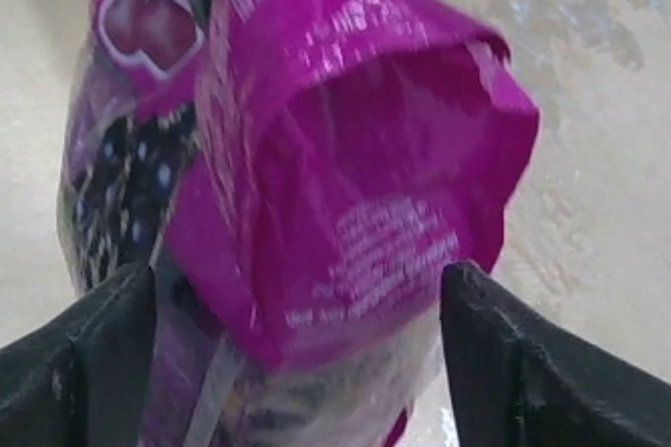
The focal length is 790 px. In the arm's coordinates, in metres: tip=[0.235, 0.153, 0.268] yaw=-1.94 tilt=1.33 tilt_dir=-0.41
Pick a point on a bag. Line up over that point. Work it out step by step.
Bag: at (323, 147)
Spot straight below the gripper: (297, 277)
Error right in the picture ≈ -0.001 m
Error up in the picture ≈ 0.010 m
Picture right, in the arm's axes = (cos(yaw), sin(yaw)) = (cos(-1.94), sin(-1.94)) = (-0.361, -0.933)
Picture up, in the arm's axes = (-sin(yaw), cos(yaw)) = (0.933, -0.361)
Move = error right × picture right + error up × picture up = -0.001 × (-0.361, -0.933) + 0.010 × (0.933, -0.361) = (0.010, -0.003) m
Target = tip + move = (0.235, 0.153) + (0.010, -0.003) = (0.245, 0.150) m
Length of the move = √(0.010² + (-0.003)²) = 0.010 m
Lined up already (within 0.02 m)? 0.010 < 0.02, so yes
